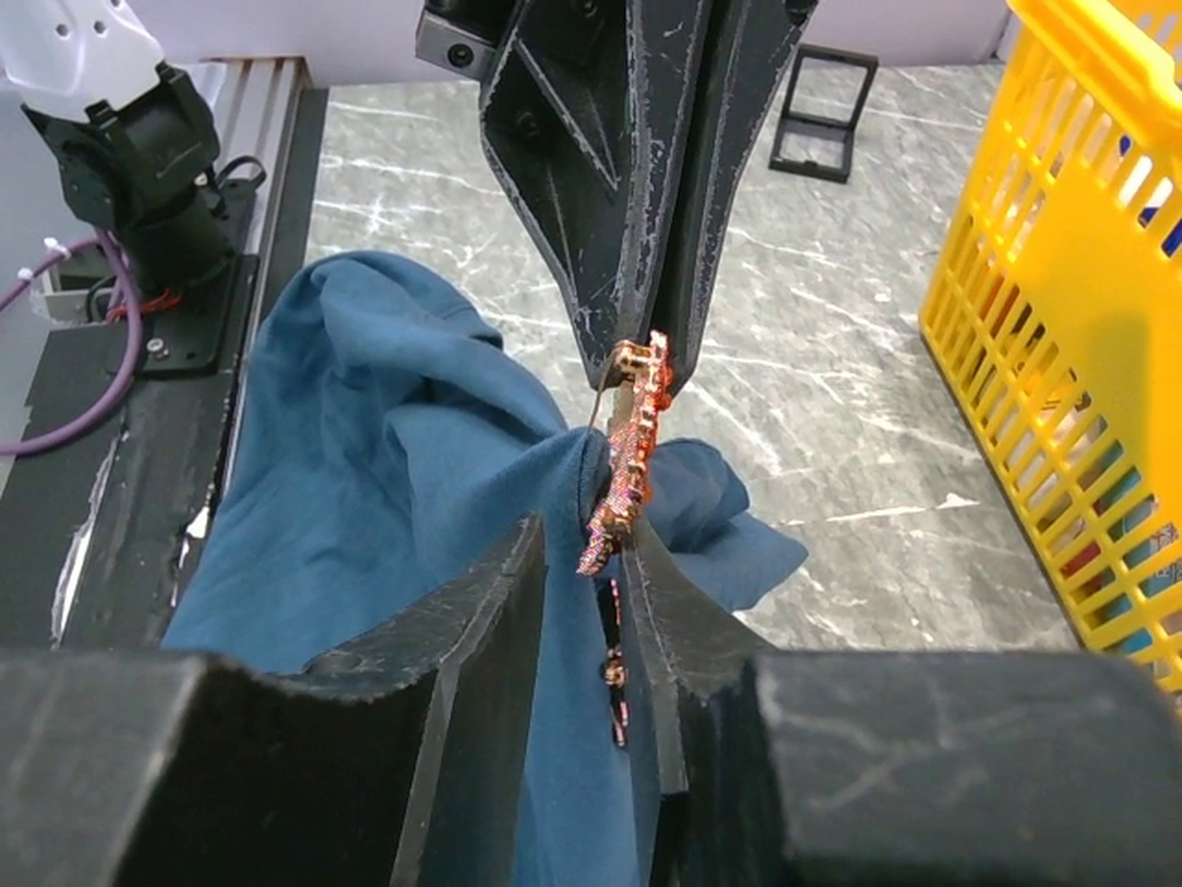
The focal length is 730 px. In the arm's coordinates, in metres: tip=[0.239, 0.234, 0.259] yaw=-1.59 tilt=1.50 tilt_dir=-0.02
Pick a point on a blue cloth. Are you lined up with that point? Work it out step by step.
Blue cloth: at (342, 451)
Spot straight below the gripper: (578, 529)
Offset right in the image ≈ -0.138 m
Offset up in the image ≈ 0.164 m
Image right, in the arm's axes = (cos(yaw), sin(yaw)) = (cos(-1.59), sin(-1.59)) = (-0.019, -1.000)
Image up, in the arm's axes = (-sin(yaw), cos(yaw)) = (1.000, -0.019)
Move = offset right × image right + offset up × image up = -0.138 × (-0.019, -1.000) + 0.164 × (1.000, -0.019) = (0.167, 0.135) m
New position = tip + move = (0.239, 0.234) + (0.167, 0.135) = (0.406, 0.369) m
Length of the move = √(0.167² + 0.135²) = 0.215 m
Lined up (within 0.02 m)? 0.215 ≥ 0.02, so no
